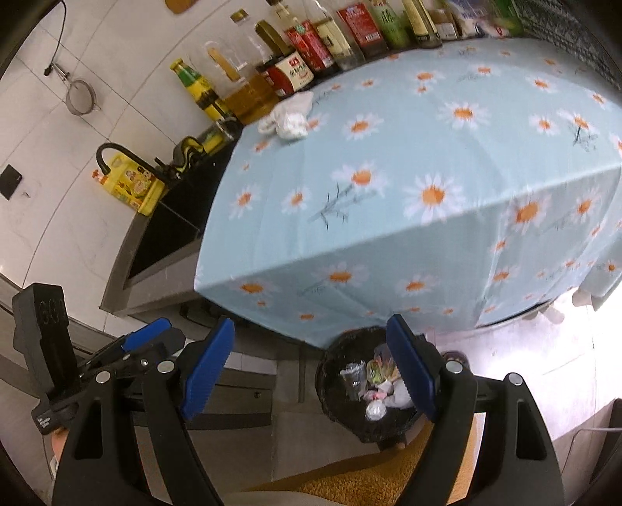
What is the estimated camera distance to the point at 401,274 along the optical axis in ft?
0.793

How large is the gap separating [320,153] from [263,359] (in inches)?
39.81

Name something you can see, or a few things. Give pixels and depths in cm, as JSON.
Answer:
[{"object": "black sink", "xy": [171, 229], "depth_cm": 69.2}, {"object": "crumpled white plastic bag", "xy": [289, 117], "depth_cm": 30.0}, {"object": "black-lined trash bin", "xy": [331, 389], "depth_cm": 47.2}, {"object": "daisy tablecloth", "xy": [408, 163], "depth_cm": 19.8}]

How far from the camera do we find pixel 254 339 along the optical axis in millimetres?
1008

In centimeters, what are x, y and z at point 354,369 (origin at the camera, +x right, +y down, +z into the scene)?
(10.3, 24.7, 48.6)

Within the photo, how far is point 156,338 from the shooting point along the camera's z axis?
137 mm

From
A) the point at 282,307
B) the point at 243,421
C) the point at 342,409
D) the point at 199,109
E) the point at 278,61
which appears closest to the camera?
the point at 282,307

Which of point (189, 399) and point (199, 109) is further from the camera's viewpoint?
point (199, 109)

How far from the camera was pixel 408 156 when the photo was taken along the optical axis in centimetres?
20.2

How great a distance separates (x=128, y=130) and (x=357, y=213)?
83.6cm

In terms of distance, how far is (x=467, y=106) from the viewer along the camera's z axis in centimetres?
18.8

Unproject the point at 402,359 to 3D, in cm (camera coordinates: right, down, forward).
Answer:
(3.9, 4.2, 8.8)

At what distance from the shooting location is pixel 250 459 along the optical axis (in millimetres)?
778

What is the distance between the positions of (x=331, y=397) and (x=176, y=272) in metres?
0.403

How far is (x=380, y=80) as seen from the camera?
0.307 m

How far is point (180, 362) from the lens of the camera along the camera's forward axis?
0.075 m

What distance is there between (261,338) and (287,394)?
0.313m

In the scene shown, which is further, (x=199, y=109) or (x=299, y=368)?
(x=299, y=368)
